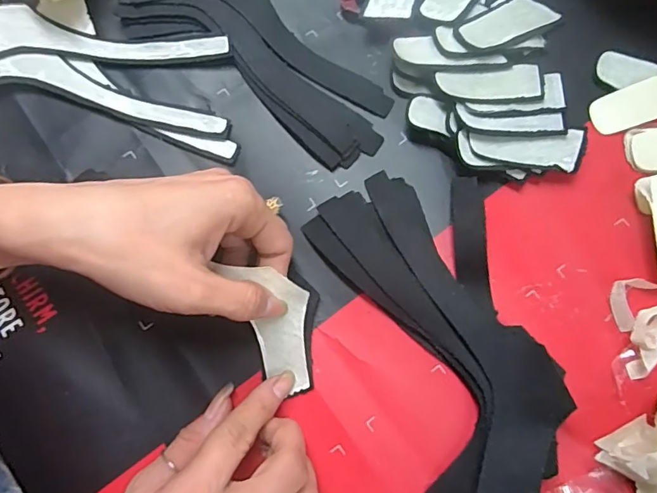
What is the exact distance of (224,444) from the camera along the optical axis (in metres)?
0.23

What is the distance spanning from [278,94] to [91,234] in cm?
14.7

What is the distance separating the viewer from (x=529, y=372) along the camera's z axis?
0.25 m

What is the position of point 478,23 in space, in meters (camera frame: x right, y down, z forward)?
(0.096, -0.142, 0.304)

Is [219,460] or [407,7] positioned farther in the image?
[407,7]

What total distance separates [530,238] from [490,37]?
130 mm

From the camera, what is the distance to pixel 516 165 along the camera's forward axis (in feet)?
0.92

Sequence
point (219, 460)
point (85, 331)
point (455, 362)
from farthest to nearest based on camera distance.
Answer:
point (85, 331) > point (455, 362) > point (219, 460)

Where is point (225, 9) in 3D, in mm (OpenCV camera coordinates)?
(-67, -156, 324)

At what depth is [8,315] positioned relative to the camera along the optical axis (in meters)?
0.29

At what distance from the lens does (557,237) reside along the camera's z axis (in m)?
0.29

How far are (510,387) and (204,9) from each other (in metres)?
0.30

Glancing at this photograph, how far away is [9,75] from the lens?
322 millimetres

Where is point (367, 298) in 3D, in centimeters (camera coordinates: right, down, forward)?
(2.3, 3.0, 28.5)

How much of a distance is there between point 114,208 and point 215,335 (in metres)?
0.10

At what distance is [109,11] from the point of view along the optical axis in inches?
12.95

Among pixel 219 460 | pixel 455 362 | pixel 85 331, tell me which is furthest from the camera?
pixel 85 331

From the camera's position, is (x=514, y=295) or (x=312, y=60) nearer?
(x=514, y=295)

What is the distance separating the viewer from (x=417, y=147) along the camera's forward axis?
0.986ft

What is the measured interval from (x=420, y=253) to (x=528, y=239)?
70mm

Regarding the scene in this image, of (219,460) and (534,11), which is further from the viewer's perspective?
(534,11)

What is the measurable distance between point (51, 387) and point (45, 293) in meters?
0.05

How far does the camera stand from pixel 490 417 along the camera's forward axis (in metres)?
0.25
